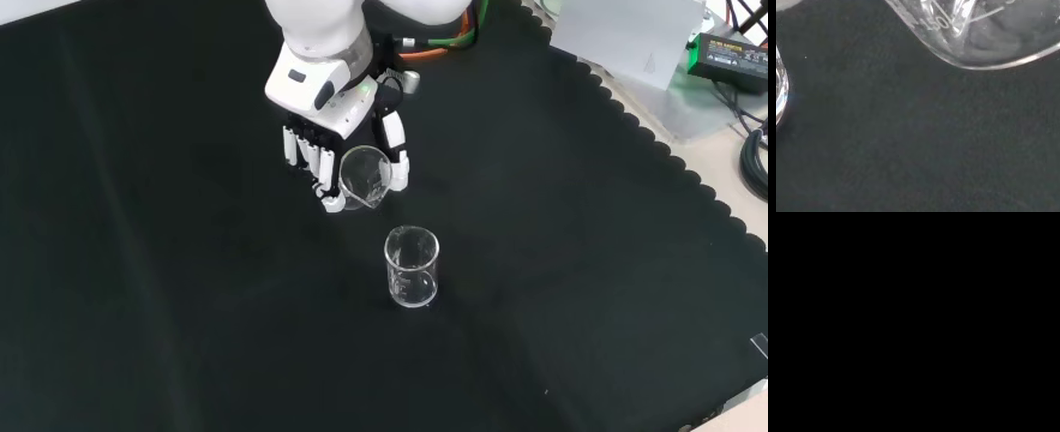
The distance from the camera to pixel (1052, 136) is 23.8 centimetres.
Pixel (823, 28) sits 27.3 centimetres from the camera.
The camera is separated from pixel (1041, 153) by 23.3 centimetres.
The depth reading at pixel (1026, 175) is 22.8 centimetres.
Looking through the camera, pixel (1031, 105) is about 24.6 centimetres away.
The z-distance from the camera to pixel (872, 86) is 25.3 centimetres.
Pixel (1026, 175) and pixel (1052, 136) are 2.2 centimetres apart.
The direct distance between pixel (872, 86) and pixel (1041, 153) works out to 7.9 centimetres.
